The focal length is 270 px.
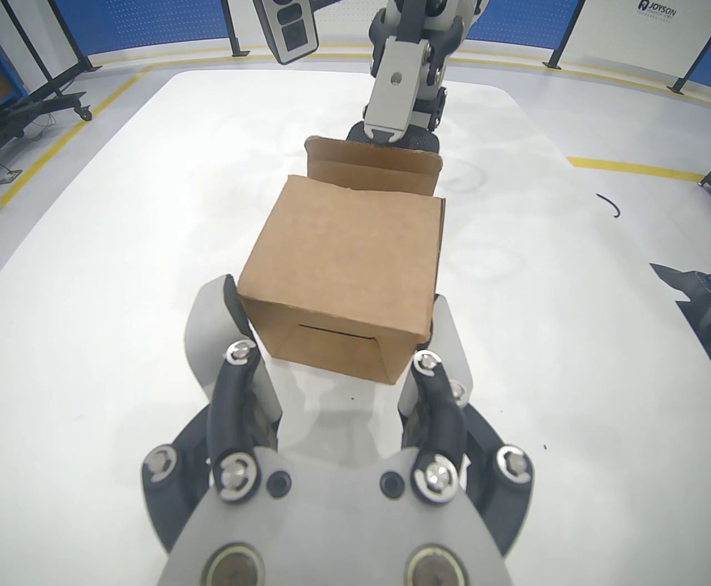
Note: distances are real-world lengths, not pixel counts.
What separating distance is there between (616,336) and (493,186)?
0.187 meters

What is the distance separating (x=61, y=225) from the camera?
0.235 meters

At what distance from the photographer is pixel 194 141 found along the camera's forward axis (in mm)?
319

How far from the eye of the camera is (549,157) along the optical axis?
329 mm

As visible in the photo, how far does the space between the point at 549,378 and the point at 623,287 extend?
131 mm

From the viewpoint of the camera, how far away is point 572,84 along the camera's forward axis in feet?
6.657

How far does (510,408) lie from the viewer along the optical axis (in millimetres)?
159

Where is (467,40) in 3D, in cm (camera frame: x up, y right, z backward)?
(239.1, 119.2, -229.0)

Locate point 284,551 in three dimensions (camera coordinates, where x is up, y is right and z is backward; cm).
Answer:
(-4.8, -1.1, -4.8)

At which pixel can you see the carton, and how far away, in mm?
(344, 250), 115 mm

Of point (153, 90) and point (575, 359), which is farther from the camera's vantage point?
point (153, 90)

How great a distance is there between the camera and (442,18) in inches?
4.81

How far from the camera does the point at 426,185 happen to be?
13.3 centimetres

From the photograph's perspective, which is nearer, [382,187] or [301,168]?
[382,187]

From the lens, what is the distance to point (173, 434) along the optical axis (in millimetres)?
144

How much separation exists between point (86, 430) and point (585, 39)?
4021 mm

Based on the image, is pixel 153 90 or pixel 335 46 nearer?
pixel 153 90

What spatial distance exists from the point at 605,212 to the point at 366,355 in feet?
1.096
